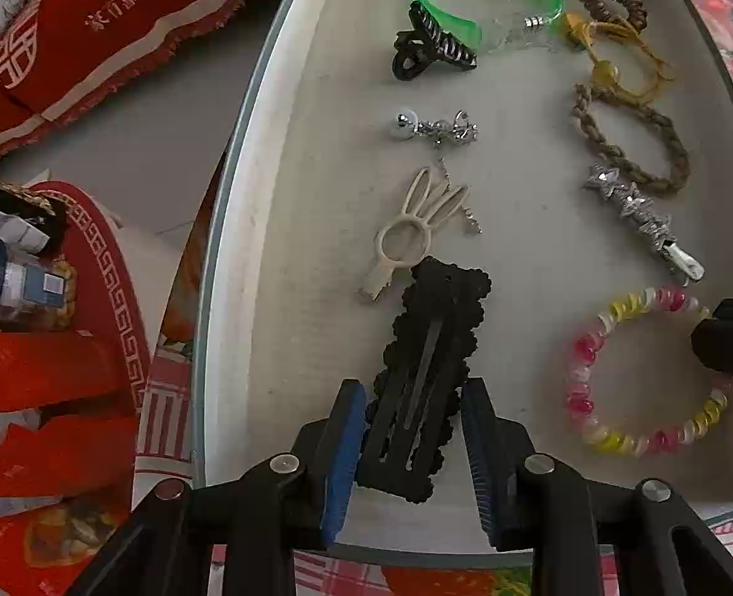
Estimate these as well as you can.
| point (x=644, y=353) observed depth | 0.12 m |
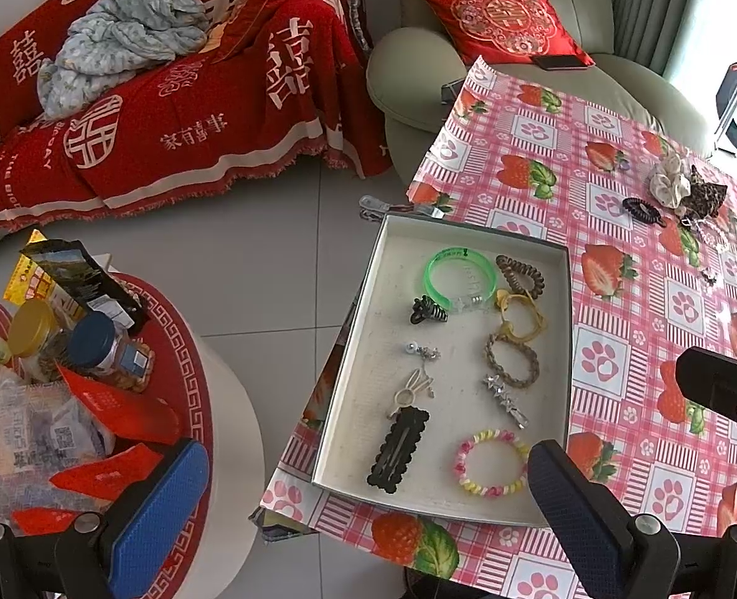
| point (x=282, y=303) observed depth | 1.03 m |
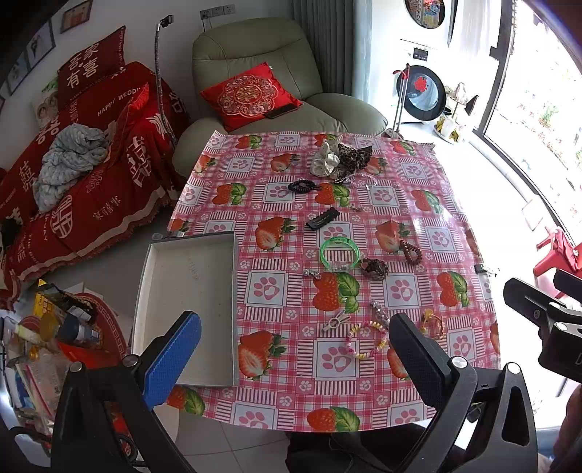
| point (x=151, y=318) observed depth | 0.37 m |
